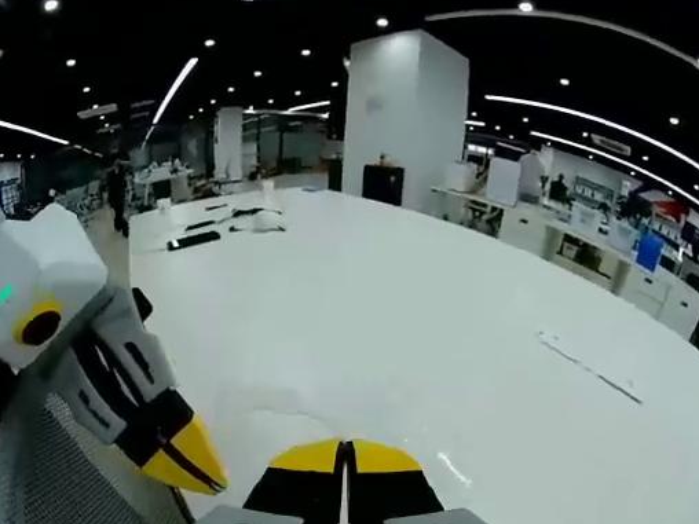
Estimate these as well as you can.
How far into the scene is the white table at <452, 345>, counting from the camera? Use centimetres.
42.3 centimetres.
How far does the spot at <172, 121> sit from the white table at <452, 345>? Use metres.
5.972 metres.
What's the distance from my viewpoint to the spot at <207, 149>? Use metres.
4.809 metres.
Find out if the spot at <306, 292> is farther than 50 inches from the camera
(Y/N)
N.
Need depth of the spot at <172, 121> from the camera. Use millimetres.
4325 millimetres.
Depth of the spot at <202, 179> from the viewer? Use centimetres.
464.5 centimetres.
